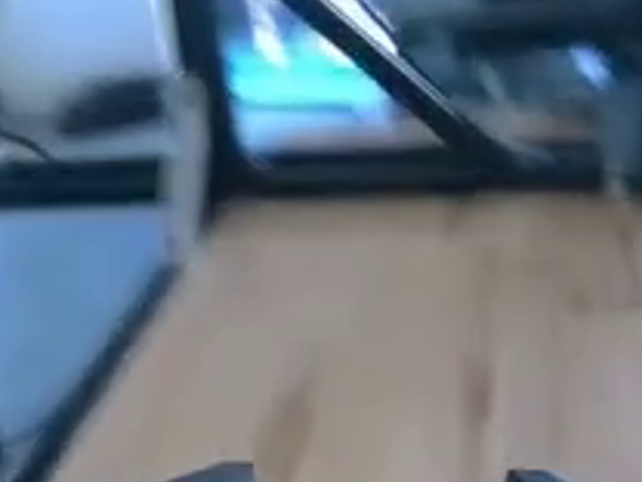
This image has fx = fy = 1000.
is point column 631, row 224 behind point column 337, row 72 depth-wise no
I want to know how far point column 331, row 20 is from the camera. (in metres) 0.786 m
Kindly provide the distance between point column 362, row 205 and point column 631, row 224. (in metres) 0.203 m
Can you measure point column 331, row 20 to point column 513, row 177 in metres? 0.185 m
